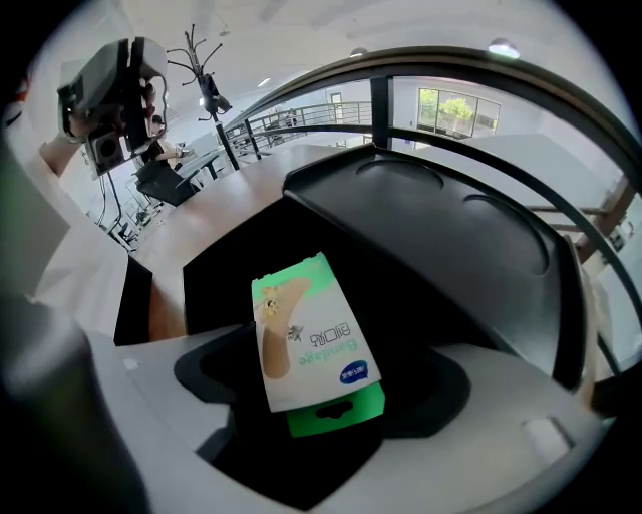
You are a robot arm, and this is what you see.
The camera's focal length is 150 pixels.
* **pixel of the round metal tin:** no round metal tin visible
